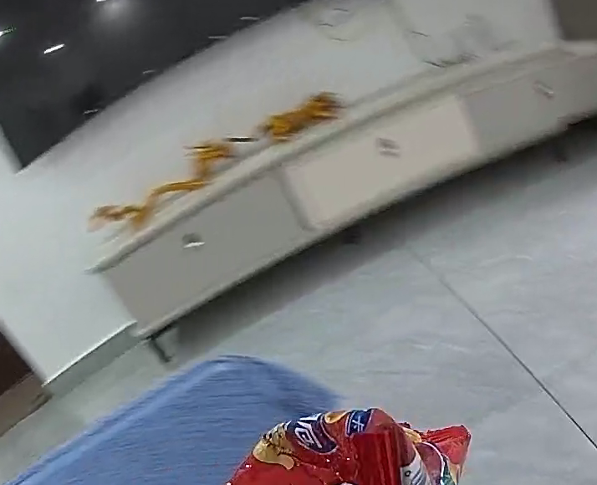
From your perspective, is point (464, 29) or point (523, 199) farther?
point (464, 29)

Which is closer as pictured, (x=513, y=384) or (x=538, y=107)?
(x=513, y=384)

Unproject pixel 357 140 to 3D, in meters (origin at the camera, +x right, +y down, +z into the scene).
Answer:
(0.164, -0.311, 1.520)

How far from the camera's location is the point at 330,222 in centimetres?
159.0

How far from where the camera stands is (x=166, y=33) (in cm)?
155.4

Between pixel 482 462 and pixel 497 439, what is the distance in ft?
0.166

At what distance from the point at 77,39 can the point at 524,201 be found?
152.3 cm

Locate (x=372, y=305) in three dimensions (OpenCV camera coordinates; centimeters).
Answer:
(19.3, 16.5, 132.6)

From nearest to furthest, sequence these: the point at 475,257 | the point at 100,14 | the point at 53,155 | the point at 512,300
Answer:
the point at 512,300 → the point at 475,257 → the point at 100,14 → the point at 53,155

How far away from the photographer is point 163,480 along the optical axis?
0.992 feet

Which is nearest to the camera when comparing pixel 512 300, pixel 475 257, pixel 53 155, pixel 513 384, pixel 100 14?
pixel 513 384

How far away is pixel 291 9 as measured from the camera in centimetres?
162.7

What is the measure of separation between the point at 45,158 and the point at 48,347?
740mm

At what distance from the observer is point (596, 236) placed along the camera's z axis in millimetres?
1148

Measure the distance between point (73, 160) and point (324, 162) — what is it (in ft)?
2.848

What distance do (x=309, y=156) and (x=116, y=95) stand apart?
68.3cm

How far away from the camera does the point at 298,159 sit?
151.7cm

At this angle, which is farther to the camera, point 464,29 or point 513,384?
point 464,29

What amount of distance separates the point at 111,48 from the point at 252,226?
0.783m

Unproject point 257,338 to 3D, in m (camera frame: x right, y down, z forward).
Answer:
(-0.122, 0.274, 1.479)

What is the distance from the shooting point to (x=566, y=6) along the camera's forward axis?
159.9 cm

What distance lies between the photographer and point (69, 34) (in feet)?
4.905

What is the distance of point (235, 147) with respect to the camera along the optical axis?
1.671 meters
